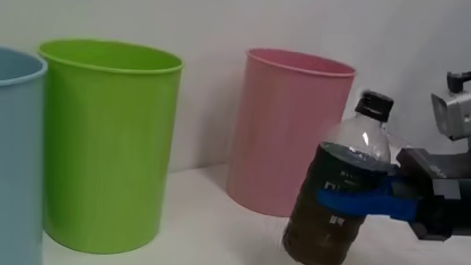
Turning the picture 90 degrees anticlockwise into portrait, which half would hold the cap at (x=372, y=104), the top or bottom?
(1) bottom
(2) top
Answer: (2)
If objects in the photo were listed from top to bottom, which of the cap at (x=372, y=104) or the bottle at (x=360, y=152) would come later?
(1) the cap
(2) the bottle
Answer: (2)
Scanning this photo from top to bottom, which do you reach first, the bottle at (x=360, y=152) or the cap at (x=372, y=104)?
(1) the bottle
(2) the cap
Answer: (2)
